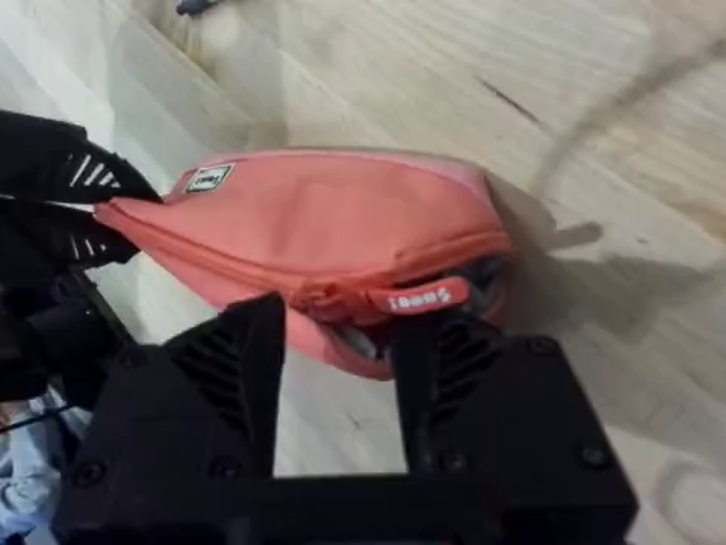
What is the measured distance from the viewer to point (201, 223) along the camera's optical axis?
24.9 centimetres

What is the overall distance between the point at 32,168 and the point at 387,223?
186 millimetres

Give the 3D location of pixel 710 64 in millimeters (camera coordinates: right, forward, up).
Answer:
(111, 182, 67)

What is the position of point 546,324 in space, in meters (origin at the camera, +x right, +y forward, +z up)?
(0.079, 0.244, -0.023)

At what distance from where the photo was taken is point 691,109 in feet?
0.619

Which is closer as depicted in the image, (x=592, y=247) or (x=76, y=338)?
(x=592, y=247)

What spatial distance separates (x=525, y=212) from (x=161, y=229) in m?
0.168

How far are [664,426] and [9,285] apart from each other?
1.015 ft

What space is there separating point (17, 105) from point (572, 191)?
56.5cm

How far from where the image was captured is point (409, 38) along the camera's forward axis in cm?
24.6

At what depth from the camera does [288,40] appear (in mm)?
291

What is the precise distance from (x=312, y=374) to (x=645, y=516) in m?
0.195

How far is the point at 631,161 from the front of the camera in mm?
204

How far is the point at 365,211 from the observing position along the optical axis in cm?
22.0

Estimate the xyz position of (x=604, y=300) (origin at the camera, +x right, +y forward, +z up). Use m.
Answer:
(0.095, 0.225, -0.011)

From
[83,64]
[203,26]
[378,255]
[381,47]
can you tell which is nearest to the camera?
[378,255]

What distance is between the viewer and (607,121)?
0.206 meters

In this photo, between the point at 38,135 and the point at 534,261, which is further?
the point at 38,135

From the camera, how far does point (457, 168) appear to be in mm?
239

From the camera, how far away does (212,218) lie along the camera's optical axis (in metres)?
0.247

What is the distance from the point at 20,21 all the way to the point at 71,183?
0.324 m

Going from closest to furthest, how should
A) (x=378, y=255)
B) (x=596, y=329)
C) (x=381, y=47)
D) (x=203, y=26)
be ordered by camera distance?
(x=378, y=255) → (x=596, y=329) → (x=381, y=47) → (x=203, y=26)

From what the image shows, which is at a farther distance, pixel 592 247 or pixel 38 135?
pixel 38 135
